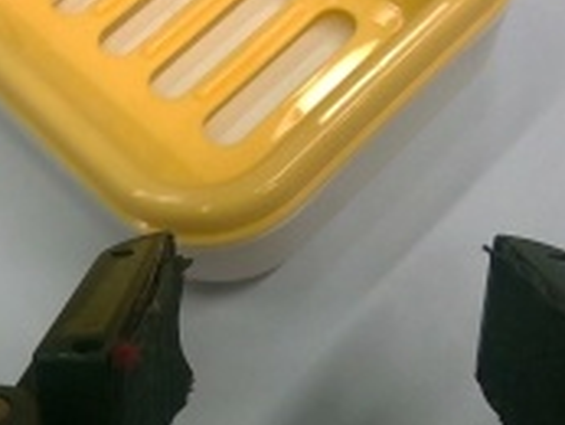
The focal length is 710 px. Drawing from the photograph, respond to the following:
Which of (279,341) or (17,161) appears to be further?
(17,161)

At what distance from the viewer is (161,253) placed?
103 millimetres

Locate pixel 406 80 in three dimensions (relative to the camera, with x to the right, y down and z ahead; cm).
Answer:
(2.1, -2.2, 12.5)

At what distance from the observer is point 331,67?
0.156m

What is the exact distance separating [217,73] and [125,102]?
21 millimetres

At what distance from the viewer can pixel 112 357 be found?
0.071 m

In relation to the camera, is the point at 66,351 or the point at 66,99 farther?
the point at 66,99

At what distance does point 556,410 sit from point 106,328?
0.051m

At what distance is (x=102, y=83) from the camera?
0.520ft

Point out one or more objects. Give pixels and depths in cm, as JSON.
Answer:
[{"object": "yellow soap dish", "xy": [181, 37], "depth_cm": 16.3}]

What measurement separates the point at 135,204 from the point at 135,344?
45 millimetres

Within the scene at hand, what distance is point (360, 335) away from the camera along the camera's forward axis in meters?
0.140

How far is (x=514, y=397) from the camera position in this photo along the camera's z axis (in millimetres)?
89

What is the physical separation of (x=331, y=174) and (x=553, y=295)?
4.9 centimetres

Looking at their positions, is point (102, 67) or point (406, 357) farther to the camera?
point (102, 67)

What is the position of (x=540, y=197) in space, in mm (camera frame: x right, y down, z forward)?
(53, -3, 149)

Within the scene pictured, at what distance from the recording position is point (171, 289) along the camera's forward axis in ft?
0.304

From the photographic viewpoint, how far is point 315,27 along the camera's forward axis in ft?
0.533
